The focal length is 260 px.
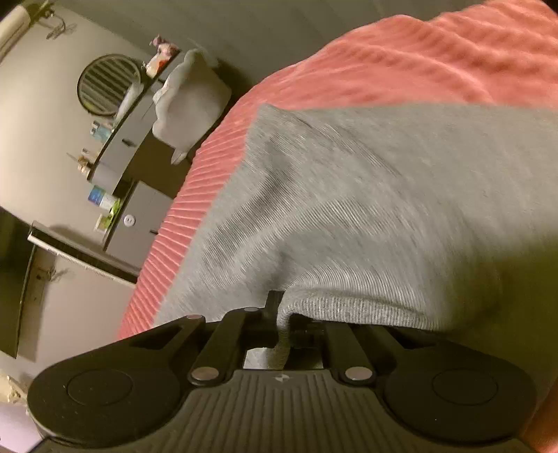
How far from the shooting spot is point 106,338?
57.22 inches

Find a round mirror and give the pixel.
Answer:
(105, 85)

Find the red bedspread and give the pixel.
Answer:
(401, 59)

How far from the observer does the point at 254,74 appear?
3.747ft

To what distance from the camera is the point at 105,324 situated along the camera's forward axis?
4.763 ft

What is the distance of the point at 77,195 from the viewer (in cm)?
117.9

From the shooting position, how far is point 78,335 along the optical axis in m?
1.327

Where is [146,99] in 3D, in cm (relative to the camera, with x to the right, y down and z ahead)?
(-69.5, -69.8, 103.2)

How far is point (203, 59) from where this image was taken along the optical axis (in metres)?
0.926

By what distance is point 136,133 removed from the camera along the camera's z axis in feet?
3.426

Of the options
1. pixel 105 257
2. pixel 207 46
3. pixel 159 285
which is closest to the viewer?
pixel 159 285

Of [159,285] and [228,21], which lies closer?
[159,285]

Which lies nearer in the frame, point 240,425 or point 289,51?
point 240,425

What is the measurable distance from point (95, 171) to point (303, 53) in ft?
3.610

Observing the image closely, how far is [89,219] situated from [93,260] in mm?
295

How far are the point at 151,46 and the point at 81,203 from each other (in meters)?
1.064

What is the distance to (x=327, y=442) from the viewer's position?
3.9cm

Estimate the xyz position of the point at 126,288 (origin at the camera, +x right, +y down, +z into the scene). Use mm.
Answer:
(-1090, 332, 1522)

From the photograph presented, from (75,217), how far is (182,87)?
1.023 metres

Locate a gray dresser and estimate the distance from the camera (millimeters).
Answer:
[140,223], 1132 millimeters
